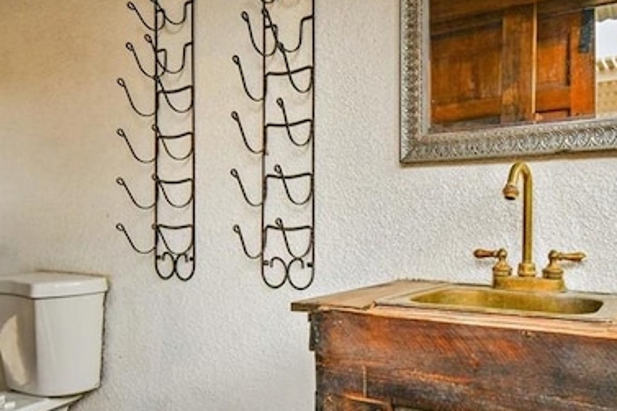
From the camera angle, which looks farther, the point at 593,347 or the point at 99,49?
the point at 99,49

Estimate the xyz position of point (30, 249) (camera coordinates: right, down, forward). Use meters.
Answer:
(-1.05, 0.17, 2.31)

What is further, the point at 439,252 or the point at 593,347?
the point at 439,252

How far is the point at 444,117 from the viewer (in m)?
1.29

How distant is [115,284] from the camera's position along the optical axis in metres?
2.00

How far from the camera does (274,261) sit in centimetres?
159

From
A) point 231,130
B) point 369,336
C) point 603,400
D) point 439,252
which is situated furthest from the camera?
point 231,130

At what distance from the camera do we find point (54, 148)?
7.34ft

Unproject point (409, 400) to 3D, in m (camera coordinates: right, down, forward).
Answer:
(0.17, 0.32, 0.89)

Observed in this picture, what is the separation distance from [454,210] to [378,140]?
10.7 inches

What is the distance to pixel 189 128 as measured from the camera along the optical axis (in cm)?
181

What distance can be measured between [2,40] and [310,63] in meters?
1.56

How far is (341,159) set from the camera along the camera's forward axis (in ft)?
4.83

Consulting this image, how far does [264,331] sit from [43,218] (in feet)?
3.71

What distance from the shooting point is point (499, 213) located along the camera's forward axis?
3.97 feet

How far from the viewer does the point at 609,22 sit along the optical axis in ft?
3.54

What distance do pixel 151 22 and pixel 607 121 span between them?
4.77 ft

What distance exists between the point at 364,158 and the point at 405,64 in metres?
0.25

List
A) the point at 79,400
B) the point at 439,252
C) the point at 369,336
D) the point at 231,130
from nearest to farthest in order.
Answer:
the point at 369,336, the point at 439,252, the point at 231,130, the point at 79,400

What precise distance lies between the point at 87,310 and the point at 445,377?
144 centimetres

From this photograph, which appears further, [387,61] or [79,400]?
[79,400]

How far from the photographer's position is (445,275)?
4.19 feet

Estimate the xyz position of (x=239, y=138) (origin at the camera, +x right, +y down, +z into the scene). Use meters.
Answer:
(-0.19, -0.19, 1.69)
